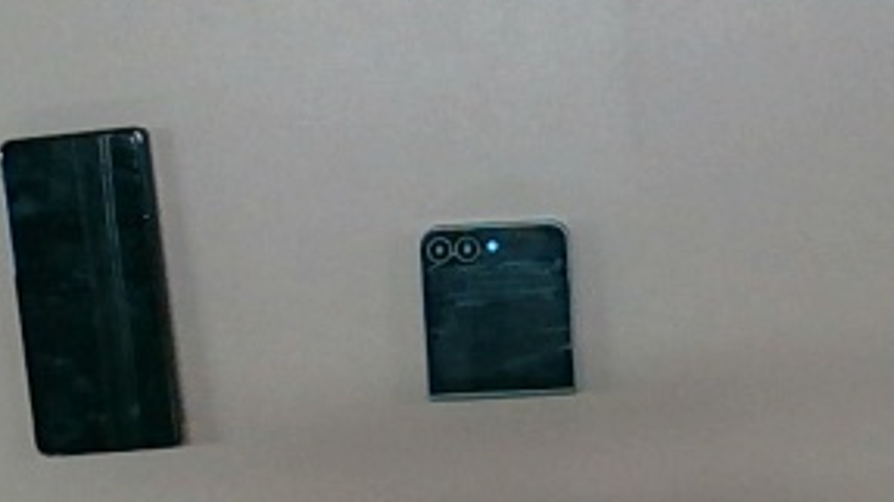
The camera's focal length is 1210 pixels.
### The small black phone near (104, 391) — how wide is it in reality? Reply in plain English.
About 7.3 centimeters, judging by the image.

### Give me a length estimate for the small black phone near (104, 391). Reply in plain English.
Maybe 15.5 centimeters.

